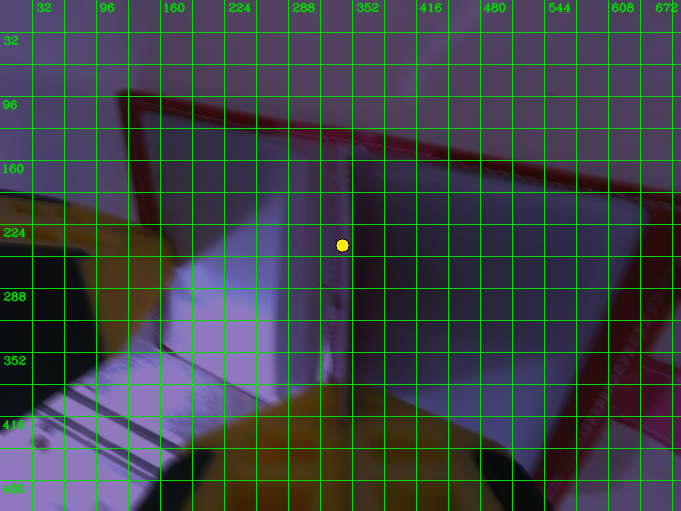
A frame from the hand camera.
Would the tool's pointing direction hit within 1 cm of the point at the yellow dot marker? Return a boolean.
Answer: false
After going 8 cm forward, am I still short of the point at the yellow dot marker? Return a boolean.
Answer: false
